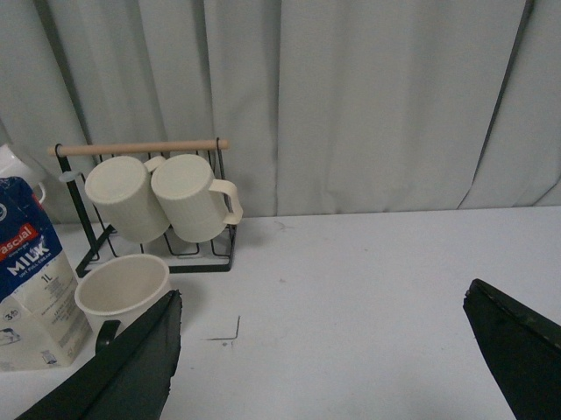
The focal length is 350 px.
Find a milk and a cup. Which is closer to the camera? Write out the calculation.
Milk: pixel (34, 281), depth ≈ 33.6 cm
Cup: pixel (123, 290), depth ≈ 41.5 cm
Depths: 33.6 < 41.5
Closer to the camera: milk
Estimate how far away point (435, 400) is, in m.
0.34
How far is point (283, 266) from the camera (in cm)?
51.6
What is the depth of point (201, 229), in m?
0.46
